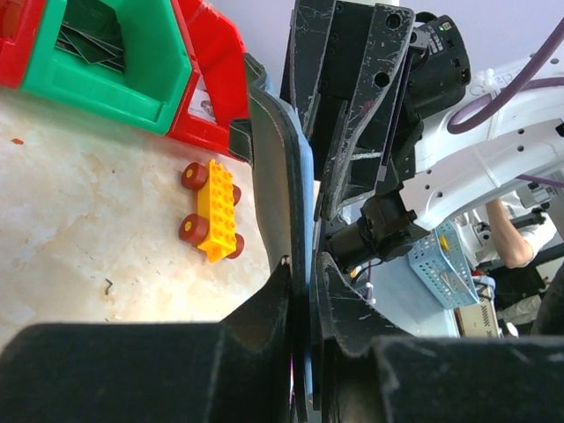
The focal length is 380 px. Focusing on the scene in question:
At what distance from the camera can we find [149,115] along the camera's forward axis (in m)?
0.348

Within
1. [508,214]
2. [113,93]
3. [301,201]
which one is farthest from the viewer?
[508,214]

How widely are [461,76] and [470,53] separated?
0.481m

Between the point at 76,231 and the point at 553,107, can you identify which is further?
the point at 553,107

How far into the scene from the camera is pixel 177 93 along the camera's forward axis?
356 millimetres

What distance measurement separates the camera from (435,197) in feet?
1.516

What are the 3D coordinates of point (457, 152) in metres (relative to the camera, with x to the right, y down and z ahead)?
(0.213, -0.071, 0.446)

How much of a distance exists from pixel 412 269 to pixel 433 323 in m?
0.129

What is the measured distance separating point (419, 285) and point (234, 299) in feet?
2.866

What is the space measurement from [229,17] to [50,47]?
0.492 meters

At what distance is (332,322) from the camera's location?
80 millimetres

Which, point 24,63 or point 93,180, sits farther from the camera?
point 93,180

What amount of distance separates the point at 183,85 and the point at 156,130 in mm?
49

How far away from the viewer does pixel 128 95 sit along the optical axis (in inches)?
12.76

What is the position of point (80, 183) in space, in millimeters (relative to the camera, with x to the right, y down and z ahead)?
(-155, -21, 304)

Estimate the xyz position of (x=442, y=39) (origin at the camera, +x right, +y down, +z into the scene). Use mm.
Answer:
(117, -125, 268)

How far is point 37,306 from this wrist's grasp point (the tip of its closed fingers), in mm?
188

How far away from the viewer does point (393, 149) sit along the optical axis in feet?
1.073

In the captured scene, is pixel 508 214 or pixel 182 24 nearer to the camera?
pixel 182 24

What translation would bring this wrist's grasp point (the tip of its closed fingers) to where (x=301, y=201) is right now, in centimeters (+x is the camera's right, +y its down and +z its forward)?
(-0.4, -2.2, -4.0)

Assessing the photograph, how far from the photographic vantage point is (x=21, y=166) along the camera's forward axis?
0.274m

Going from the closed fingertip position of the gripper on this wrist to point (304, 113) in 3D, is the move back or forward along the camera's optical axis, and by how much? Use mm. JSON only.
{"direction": "forward", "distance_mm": 36}

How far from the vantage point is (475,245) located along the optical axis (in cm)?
151.4

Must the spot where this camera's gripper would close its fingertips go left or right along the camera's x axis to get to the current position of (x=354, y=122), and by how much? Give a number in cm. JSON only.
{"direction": "right", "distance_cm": 2.5}

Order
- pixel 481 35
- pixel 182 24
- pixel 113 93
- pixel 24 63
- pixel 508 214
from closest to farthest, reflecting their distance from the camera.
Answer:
pixel 24 63, pixel 113 93, pixel 182 24, pixel 481 35, pixel 508 214

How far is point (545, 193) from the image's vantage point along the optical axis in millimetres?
992

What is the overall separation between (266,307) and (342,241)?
0.476 m
